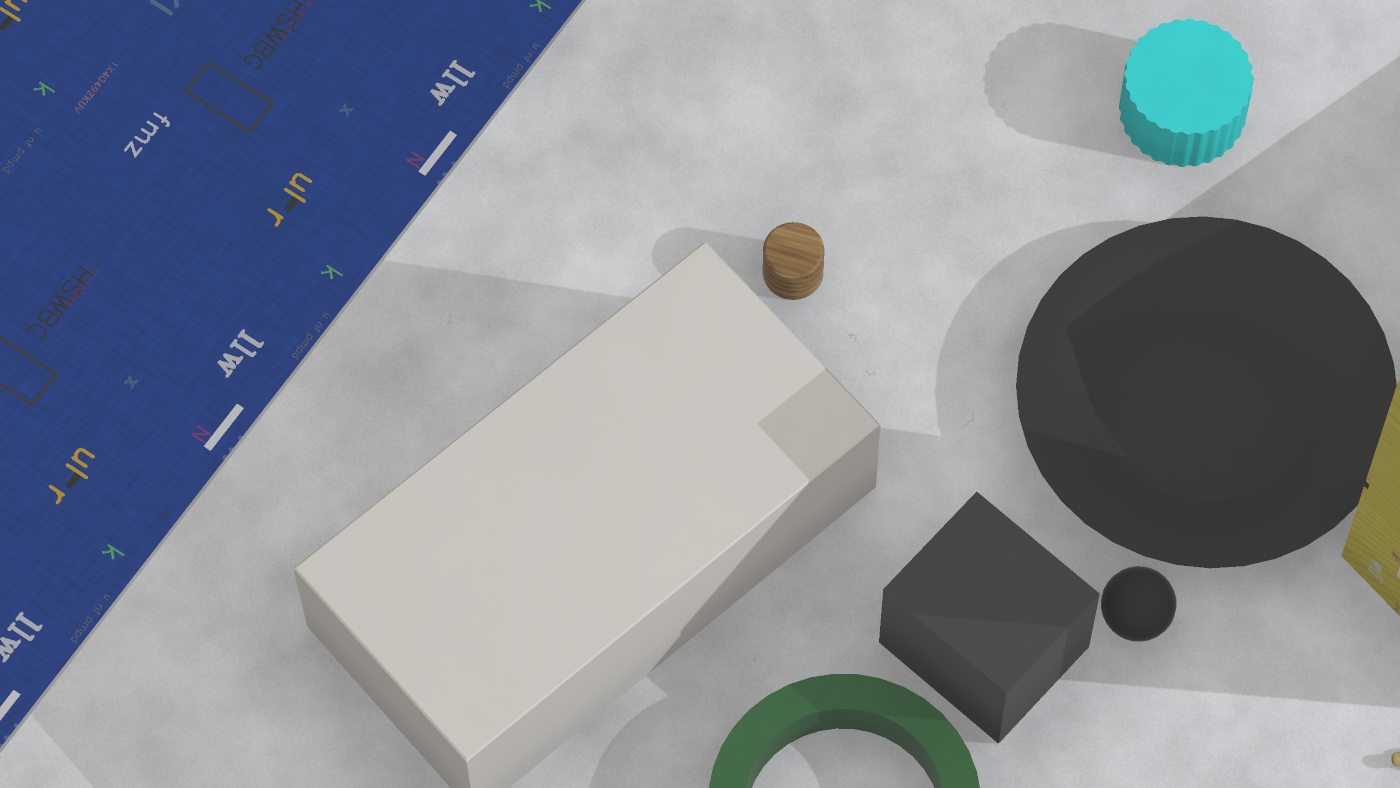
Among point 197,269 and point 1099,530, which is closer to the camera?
point 1099,530

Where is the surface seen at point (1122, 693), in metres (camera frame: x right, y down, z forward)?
(0.165, 0.117, 1.897)

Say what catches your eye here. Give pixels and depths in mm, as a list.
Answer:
- ball (1138,603): 1881 mm
- cylinder (793,261): 1943 mm

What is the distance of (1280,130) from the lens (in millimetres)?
1990

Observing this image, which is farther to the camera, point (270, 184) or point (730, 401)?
point (270, 184)

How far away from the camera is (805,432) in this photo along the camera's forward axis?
6.127 ft

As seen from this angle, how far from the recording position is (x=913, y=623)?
185.4 cm

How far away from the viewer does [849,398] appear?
1.873 m

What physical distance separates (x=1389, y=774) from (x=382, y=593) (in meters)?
0.396

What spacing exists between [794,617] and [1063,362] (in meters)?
0.150

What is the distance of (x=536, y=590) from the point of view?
1.843m

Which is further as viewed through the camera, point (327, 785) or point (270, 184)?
point (270, 184)

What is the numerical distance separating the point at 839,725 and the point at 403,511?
190 mm

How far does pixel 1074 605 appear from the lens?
1847 millimetres

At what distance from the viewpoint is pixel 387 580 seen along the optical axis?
1.845 metres

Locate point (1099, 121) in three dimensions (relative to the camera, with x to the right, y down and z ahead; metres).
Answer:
(0.164, -0.112, 1.992)

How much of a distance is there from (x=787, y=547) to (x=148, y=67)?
3.438 ft

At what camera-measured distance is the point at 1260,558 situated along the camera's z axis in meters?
1.900
